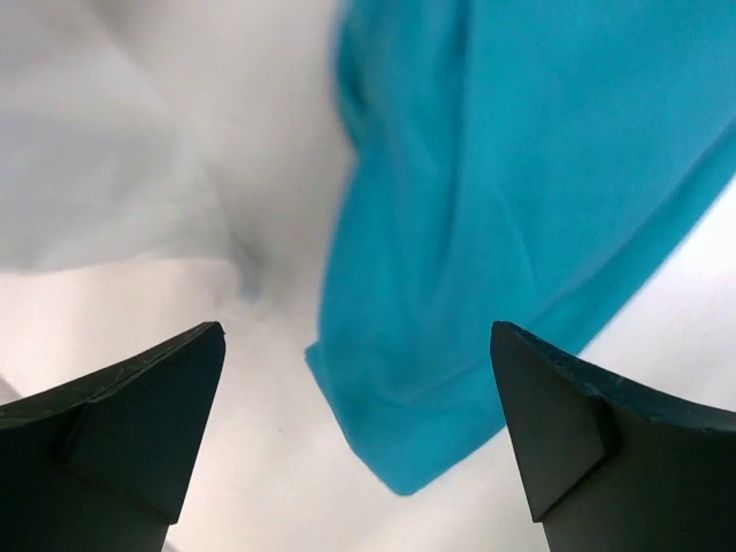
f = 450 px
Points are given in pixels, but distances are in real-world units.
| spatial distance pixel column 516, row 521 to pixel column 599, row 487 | 21.8 cm. |
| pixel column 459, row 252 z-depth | 20.8 cm. |
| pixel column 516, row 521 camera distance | 26.5 cm. |
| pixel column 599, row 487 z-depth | 7.9 cm. |
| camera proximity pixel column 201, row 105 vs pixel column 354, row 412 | Pixel column 354, row 412. |
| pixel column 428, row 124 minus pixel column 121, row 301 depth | -16.5 cm. |
